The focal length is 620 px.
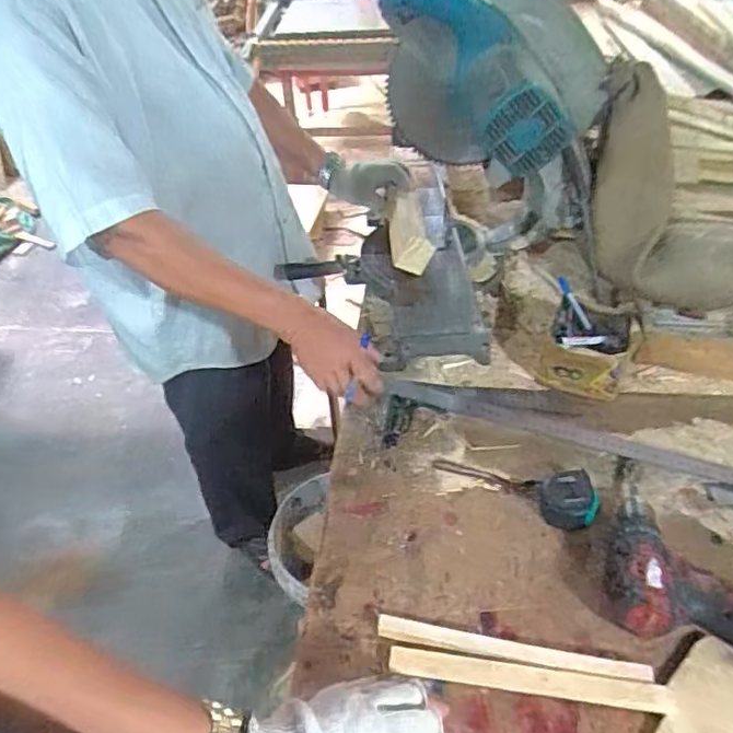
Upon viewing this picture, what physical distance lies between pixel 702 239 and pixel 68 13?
0.852 metres

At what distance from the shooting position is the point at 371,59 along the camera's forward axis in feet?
5.954

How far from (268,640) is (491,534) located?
859mm

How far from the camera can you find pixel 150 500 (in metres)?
1.603

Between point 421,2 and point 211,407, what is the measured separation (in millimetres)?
798

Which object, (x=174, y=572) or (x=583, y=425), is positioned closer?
(x=583, y=425)

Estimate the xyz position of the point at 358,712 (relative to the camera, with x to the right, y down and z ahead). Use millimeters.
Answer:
(-6, 264, 471)

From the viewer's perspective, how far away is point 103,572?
150.4 cm

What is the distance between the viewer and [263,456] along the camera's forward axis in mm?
1310

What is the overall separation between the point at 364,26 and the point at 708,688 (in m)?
1.773

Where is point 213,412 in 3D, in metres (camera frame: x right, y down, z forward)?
(-0.299, 0.091, 1.213)

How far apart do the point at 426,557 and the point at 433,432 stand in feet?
0.561

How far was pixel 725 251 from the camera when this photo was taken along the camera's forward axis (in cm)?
77.6

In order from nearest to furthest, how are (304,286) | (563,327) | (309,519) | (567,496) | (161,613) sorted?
(567,496) → (563,327) → (304,286) → (309,519) → (161,613)

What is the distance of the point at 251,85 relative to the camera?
3.662 feet

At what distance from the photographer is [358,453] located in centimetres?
77.4

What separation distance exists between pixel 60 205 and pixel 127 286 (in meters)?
0.229

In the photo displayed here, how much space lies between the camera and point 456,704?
1.830 feet

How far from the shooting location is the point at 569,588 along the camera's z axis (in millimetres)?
628

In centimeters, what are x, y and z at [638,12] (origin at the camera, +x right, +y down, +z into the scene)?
(104.1, -135.5, 236.6)

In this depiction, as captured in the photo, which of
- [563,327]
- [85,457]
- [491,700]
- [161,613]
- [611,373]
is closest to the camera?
[491,700]

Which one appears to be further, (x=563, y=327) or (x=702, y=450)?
(x=563, y=327)
